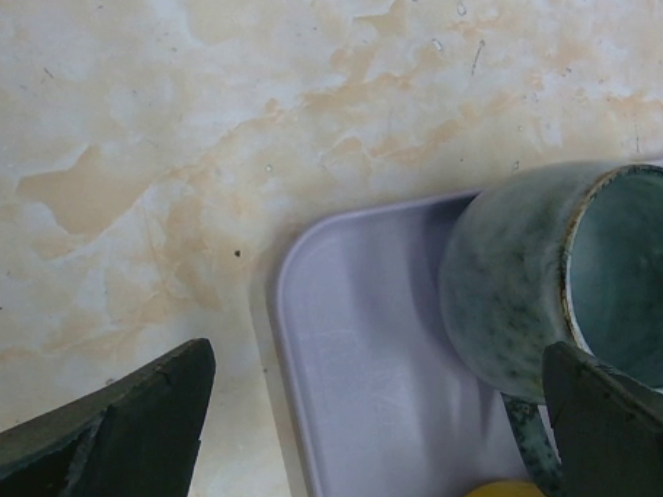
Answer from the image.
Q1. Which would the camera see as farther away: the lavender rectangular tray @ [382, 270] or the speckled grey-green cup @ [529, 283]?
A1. the lavender rectangular tray

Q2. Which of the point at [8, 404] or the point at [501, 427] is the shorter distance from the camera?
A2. the point at [8, 404]

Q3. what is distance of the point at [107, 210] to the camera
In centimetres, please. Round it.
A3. around 21 cm

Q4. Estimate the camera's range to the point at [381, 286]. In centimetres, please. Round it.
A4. around 24 cm

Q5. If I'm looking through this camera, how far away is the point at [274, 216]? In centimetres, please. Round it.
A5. around 23 cm

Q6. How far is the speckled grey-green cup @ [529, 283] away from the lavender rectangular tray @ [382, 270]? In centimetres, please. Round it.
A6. around 8 cm

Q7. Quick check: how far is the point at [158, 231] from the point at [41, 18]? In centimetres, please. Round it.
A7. around 8 cm

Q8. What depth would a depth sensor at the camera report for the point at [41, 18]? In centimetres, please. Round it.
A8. around 21 cm

